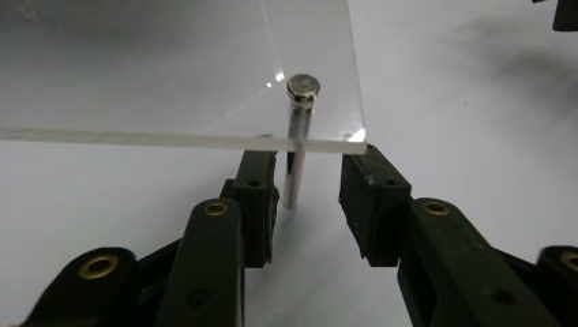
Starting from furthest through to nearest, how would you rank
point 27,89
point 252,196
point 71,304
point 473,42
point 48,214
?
point 473,42
point 27,89
point 48,214
point 252,196
point 71,304

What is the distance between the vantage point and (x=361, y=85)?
18.3 cm

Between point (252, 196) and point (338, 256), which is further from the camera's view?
point (338, 256)

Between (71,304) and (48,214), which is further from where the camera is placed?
(48,214)

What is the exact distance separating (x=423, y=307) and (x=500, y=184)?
0.443 feet

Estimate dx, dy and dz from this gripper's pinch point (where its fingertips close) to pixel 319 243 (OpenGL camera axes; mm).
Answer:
(3, -31, -12)

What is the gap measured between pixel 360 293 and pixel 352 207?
0.160 ft

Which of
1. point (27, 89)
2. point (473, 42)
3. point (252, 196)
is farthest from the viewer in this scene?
point (473, 42)

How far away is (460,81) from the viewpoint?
0.210m

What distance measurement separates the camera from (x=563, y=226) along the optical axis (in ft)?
0.519

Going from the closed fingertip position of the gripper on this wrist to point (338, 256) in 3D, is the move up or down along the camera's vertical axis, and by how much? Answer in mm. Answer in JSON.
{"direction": "down", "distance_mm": 37}

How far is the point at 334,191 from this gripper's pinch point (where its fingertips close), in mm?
32

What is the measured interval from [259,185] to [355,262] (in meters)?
0.070

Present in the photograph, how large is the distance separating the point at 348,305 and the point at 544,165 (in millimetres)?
161

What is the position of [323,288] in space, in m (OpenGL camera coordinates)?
(0.013, -0.048, -0.115)

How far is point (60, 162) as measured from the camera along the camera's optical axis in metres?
0.118

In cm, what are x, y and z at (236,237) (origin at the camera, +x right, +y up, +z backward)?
(-1.1, -1.5, -6.1)

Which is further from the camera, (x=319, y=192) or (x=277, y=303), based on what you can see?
(x=319, y=192)

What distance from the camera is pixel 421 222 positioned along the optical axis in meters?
0.066

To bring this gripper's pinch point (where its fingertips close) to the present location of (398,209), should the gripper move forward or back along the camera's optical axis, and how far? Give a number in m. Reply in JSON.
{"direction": "back", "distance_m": 0.037}

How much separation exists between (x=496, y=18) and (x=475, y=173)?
20.8cm

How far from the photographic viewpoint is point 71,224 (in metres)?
0.107

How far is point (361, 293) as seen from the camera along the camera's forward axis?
11.7 cm

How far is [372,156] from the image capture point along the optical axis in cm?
8.9

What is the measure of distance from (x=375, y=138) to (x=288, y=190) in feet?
0.229

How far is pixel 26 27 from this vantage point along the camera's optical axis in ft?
0.488

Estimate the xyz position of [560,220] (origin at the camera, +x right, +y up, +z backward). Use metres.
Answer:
(0.148, -0.031, -0.161)
